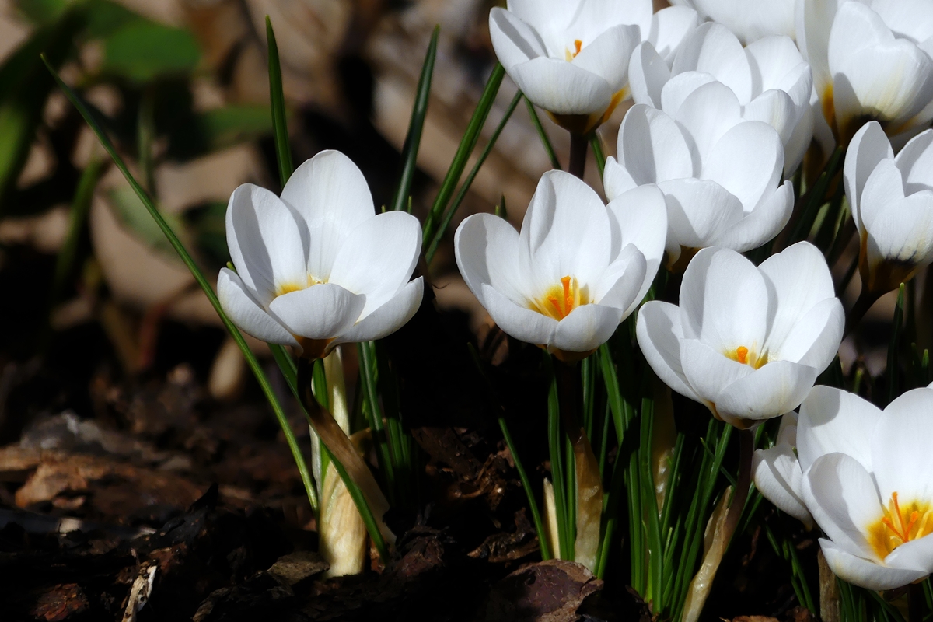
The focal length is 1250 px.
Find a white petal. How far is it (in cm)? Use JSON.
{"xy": [328, 205], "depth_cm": 23.4}
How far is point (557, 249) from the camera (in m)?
0.228
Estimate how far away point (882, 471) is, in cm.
21.2
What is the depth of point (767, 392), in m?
0.197
